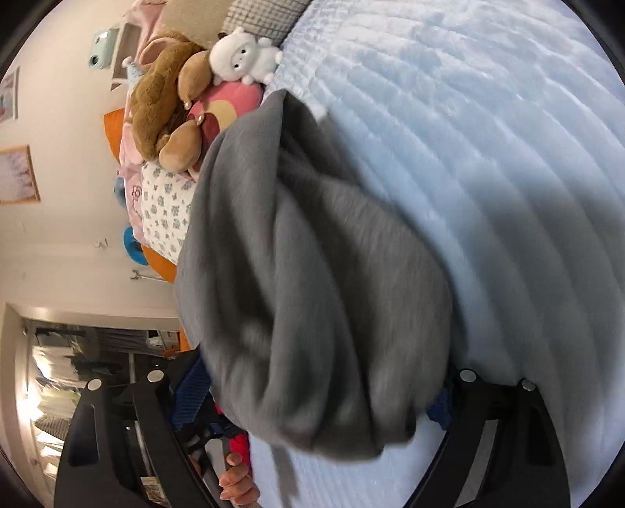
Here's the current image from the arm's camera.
Q1. Which has the larger depth value, the point at x=201, y=217 or the point at x=176, y=379? Tell me briefly.
A1. I'd go with the point at x=201, y=217.

Q2. What's the camera depth reading for the point at x=208, y=200? Tell me briefly.
A2. Somewhere near 0.109 metres.

Q3. Determine the distance from the point at x=349, y=166 to the point at x=176, y=379. Tell me briefly.
A3. 0.165 metres

Q4. Let me know the depth of the point at x=356, y=415. Tell me briefly.
A4. I'd estimate 0.073 metres.

Q5. Estimate depth: the point at x=392, y=453. Tell me briefly.
A5. It's 0.107 metres away.

Q6. What depth would a depth sensor at the camera report for the point at x=404, y=306? Tell me briefly.
A6. Roughly 0.086 metres.

